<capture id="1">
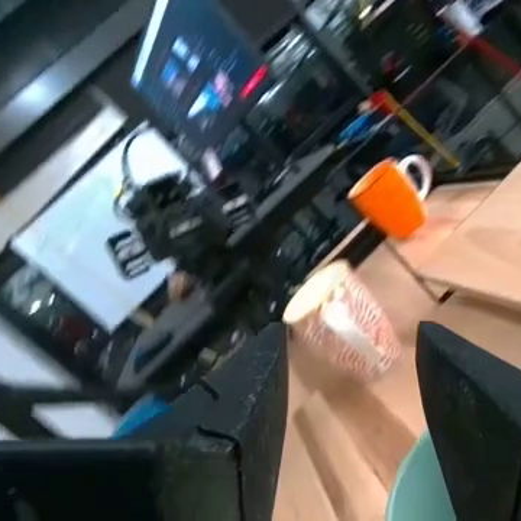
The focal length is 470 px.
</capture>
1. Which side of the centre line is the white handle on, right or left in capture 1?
right
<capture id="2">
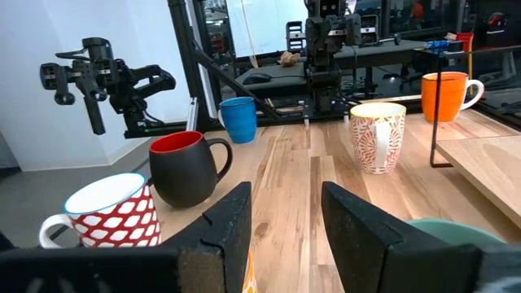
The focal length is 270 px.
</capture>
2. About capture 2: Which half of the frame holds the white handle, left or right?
left
